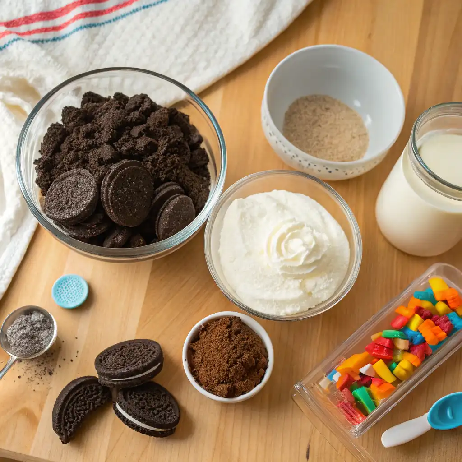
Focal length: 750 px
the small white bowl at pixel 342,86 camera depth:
23 inches.
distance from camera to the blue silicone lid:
21 inches.
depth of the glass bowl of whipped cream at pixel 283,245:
20 inches.
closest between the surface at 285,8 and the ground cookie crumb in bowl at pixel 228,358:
The ground cookie crumb in bowl at pixel 228,358.
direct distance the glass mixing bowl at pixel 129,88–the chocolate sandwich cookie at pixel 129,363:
8 inches.
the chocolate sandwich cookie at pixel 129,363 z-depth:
19 inches.
